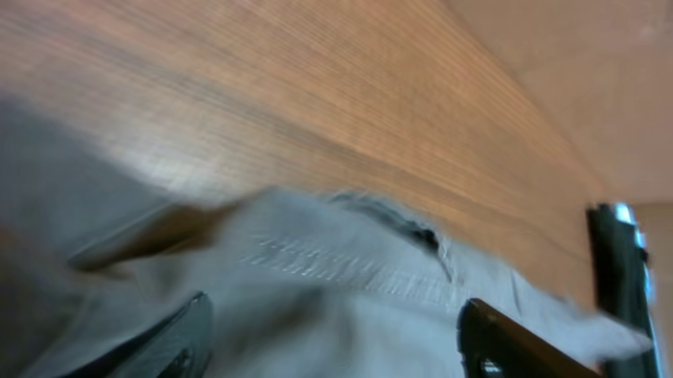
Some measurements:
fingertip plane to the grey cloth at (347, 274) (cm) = 6.3
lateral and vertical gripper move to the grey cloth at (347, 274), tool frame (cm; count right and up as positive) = [0.6, -4.0]
